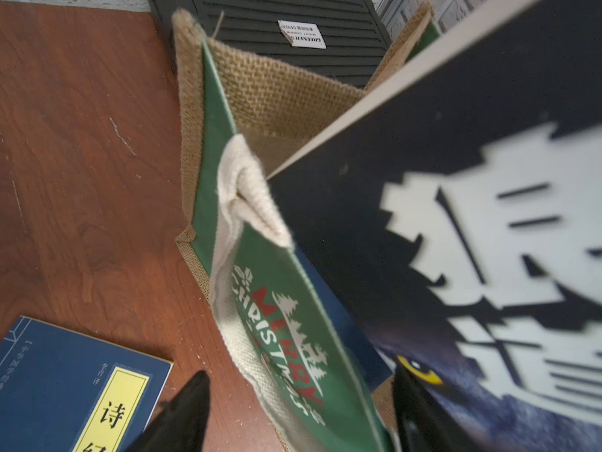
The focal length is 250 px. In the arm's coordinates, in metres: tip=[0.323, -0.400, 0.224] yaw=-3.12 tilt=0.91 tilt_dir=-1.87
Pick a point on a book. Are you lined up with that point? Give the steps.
Book: at (64, 391)
Going straight down, the gripper lands at: (232, 351)
Error right in the picture ≈ -0.139 m
Error up in the picture ≈ -0.027 m
Picture right, in the arm's axes = (cos(yaw), sin(yaw)) = (cos(-3.12), sin(-3.12)) = (-1.000, -0.022)
Picture up, in the arm's axes = (-sin(yaw), cos(yaw)) = (0.022, -1.000)
Move = error right × picture right + error up × picture up = -0.139 × (-1.000, -0.022) + (-0.027) × (0.022, -1.000) = (0.138, 0.030) m
New position = tip + move = (0.323, -0.400) + (0.138, 0.030) = (0.461, -0.370) m
Distance to move = √(0.138² + 0.030²) = 0.141 m
Lined up (within 0.02 m)? 0.141 ≥ 0.02, so no
